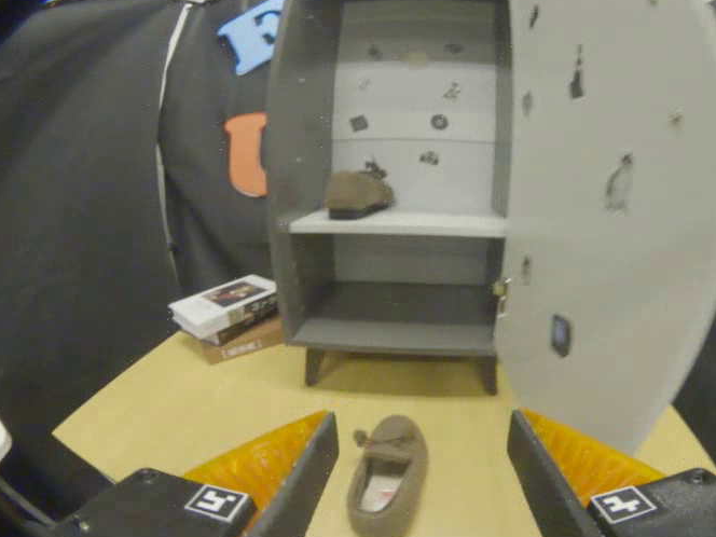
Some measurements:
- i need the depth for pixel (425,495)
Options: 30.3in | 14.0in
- 14.0in
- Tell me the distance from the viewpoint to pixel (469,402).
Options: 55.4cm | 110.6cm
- 55.4cm
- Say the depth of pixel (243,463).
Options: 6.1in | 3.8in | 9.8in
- 3.8in
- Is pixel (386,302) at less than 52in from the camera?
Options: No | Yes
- Yes
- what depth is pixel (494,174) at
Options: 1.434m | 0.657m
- 0.657m
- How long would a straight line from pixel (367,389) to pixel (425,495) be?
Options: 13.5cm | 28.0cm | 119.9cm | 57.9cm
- 28.0cm
